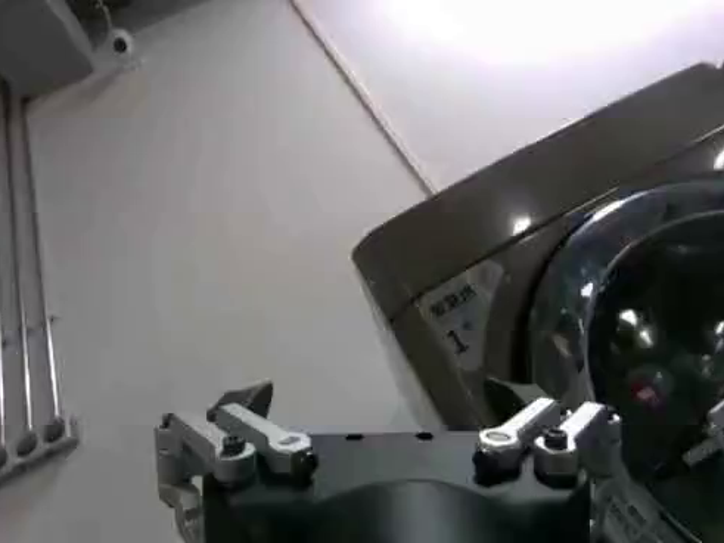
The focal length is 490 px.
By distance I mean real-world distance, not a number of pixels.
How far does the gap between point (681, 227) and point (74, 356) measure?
1833mm

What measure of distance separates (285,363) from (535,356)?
108.9 cm

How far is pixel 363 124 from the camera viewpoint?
2.082 metres

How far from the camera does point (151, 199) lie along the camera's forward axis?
6.762ft

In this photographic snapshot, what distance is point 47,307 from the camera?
1842 millimetres

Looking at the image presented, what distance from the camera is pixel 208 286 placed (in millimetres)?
1774

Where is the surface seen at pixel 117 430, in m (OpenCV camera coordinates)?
(-0.782, 0.506, 1.538)

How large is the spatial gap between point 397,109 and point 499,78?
449 mm

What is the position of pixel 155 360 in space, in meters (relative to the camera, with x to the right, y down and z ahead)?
(-0.705, 0.305, 1.651)

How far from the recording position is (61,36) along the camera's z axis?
2.582 meters

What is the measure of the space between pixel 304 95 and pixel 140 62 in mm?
1045

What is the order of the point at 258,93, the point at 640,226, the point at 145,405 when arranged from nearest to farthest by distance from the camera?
the point at 640,226 < the point at 145,405 < the point at 258,93

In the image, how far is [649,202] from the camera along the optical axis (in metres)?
0.643

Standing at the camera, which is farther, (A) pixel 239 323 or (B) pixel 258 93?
(B) pixel 258 93

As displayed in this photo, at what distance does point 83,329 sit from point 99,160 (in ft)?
2.947

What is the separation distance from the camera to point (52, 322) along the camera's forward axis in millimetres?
1804

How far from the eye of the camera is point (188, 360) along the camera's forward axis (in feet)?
5.352

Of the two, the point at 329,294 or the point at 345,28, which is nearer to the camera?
the point at 329,294

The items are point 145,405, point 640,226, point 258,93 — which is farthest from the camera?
point 258,93

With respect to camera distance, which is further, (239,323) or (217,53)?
(217,53)

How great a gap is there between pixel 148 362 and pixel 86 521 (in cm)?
49.6

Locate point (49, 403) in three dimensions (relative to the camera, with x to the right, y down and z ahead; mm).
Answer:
(-1051, 443, 1615)

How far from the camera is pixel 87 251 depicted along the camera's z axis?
1.964m
